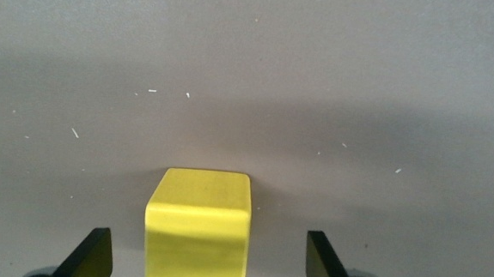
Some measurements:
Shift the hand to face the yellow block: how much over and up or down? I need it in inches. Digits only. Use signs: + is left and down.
0.2, -0.7
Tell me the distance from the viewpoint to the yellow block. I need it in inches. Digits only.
6.1
